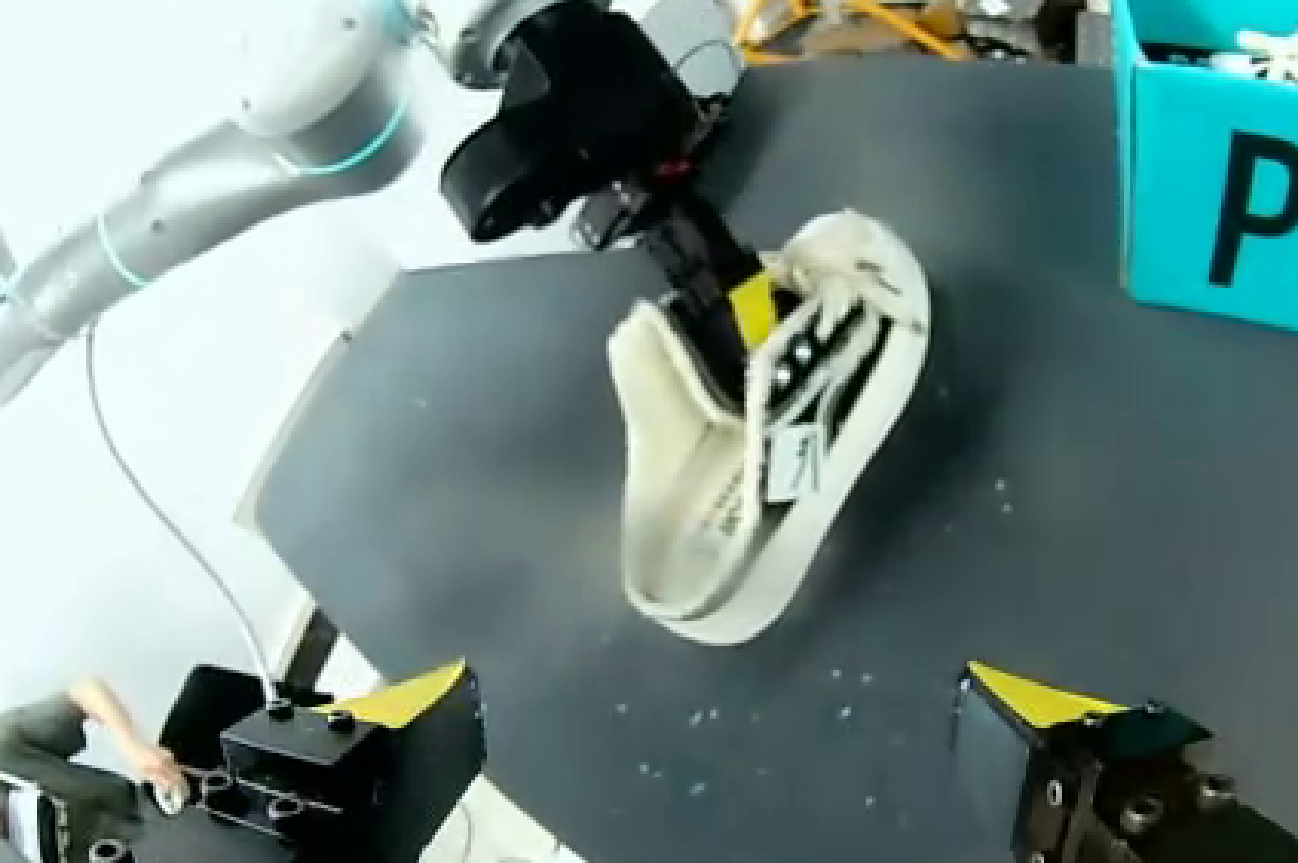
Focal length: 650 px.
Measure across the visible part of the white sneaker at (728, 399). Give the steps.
True size ≈ 14.1 cm
Opposite edges: (613, 331), (859, 476)
Size in pixels = √((859 − 613)² + (476 − 331)²) = 286 px
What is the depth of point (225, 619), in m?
1.287
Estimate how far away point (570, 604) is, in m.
0.371
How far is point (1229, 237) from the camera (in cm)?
23.8
